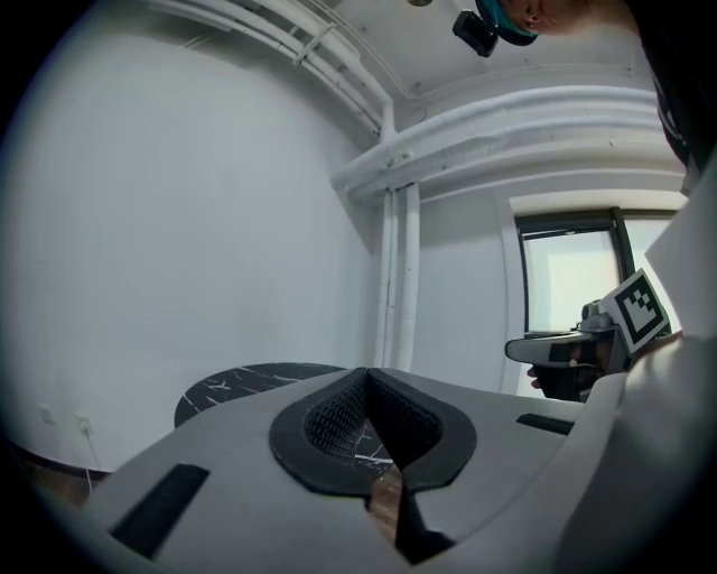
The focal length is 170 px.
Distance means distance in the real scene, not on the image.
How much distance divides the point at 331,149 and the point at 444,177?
0.919m

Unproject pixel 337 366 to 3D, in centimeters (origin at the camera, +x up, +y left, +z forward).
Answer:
(-58.4, 16.1, 116.8)

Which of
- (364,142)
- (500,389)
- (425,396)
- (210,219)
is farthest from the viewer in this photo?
(364,142)

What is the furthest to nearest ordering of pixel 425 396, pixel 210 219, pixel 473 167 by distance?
pixel 473 167, pixel 210 219, pixel 425 396

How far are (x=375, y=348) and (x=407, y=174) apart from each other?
45.36 inches

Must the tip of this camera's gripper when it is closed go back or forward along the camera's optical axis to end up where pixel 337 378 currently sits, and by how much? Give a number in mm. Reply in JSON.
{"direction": "back", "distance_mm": 20}

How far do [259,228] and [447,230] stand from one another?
1174mm

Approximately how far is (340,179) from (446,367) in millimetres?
1476

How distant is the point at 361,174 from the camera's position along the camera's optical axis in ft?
3.392

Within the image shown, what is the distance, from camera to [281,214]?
0.902 metres

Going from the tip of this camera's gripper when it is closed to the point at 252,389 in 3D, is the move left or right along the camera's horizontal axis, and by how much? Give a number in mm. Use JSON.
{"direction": "left", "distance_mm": 416}

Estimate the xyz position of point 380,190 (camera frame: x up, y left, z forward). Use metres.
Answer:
(0.733, -0.156, 1.177)

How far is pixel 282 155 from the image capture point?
875 mm

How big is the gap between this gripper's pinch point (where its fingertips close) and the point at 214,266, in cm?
89.1

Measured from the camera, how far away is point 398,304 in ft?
3.388

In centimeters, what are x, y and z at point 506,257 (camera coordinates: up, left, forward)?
(17.0, -85.3, 79.3)

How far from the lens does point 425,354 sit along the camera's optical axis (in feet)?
3.384

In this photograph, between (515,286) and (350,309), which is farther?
(350,309)

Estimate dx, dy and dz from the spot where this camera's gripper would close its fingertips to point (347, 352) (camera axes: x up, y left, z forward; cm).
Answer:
(-45.2, 9.9, 113.1)

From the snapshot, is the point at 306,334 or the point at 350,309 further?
the point at 350,309

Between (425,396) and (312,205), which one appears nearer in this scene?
(425,396)

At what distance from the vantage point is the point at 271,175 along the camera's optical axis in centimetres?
83.8

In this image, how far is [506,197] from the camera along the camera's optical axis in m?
0.797

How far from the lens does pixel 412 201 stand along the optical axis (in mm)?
1044

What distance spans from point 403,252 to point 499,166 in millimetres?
906

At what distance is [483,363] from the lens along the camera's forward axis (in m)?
0.803

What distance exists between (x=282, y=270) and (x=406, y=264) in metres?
0.732
